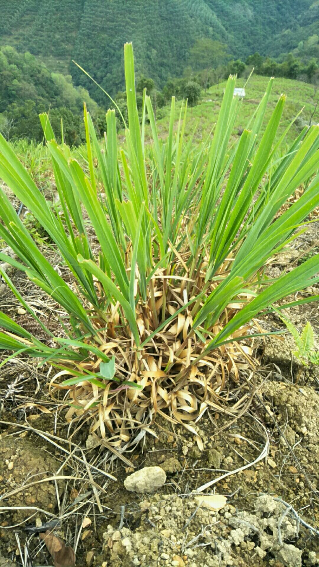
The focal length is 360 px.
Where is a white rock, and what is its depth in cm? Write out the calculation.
Pixel: (145, 480)
Edge pixels: (124, 485), (166, 474)
Apparent size = sqrt((166 - 124)^2 + (485 - 474)^2) = 43 px
True size: about 8.2 cm
Depth = focal length * true size / apparent size = 360 * 8.2 / 43 = 68.7 cm
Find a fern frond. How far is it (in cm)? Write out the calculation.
Pixel: (292, 332)
Edge pixels: (276, 309), (302, 355)
Apparent size = sqrt((302 - 276)^2 + (355 - 309)^2) = 53 px
True size: about 12.2 cm
Depth = focal length * true size / apparent size = 360 * 12.2 / 53 = 82.9 cm
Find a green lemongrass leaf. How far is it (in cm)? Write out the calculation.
Pixel: (114, 294)
Edge pixels: (80, 255), (139, 344)
Apparent size = sqrt((139 - 80)^2 + (344 - 255)^2) = 107 px
True size: about 16.3 cm
Depth = focal length * true size / apparent size = 360 * 16.3 / 107 = 54.8 cm
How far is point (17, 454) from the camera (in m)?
0.725
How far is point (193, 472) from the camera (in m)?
0.719
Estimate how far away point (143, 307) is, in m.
0.811
